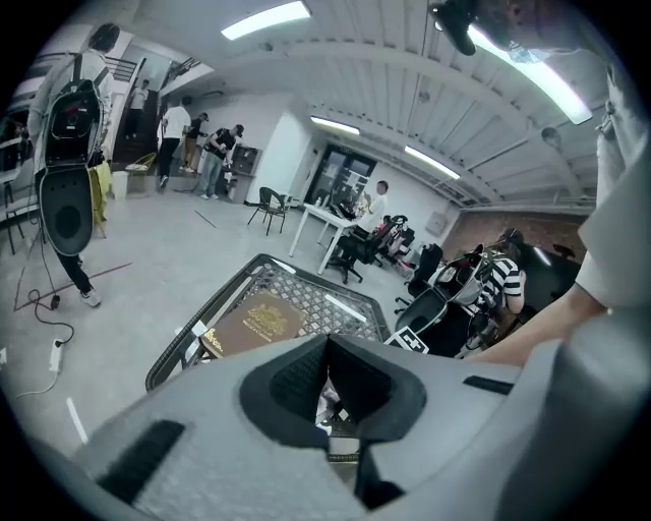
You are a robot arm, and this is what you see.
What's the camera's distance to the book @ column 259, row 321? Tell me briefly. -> It's 0.324 meters away.
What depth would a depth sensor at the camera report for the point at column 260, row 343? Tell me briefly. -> About 0.278 meters from the camera.
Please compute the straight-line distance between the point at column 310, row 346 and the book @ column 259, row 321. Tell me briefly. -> ~0.290 meters
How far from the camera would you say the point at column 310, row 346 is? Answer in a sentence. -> The camera is 0.087 meters from the point at column 310, row 346.
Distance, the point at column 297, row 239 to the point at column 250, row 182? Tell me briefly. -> Roughly 2.332 meters in a straight line.
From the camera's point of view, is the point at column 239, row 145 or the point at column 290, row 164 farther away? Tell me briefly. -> It's the point at column 290, row 164.
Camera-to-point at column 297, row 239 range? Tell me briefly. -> It's roughly 2.045 meters from the lens.
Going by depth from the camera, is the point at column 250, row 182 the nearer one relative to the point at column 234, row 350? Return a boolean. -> false
